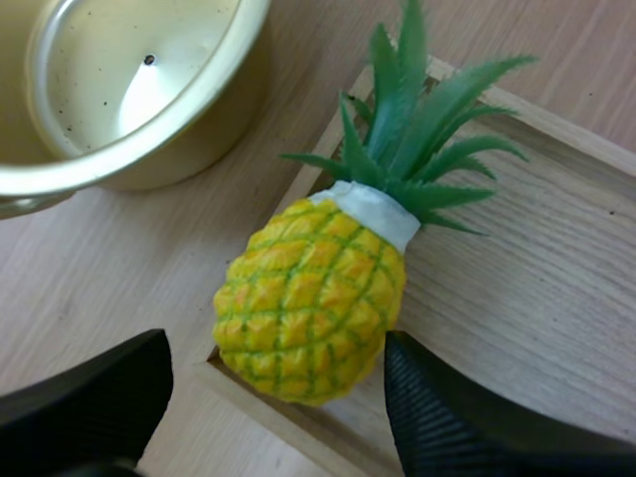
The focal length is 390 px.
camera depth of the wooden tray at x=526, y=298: 15.5cm
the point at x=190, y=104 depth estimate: 11.5cm
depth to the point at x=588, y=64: 17.1cm
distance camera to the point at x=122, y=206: 19.2cm
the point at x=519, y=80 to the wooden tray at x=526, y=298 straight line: 9.9cm
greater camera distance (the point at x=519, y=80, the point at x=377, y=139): the point at x=519, y=80
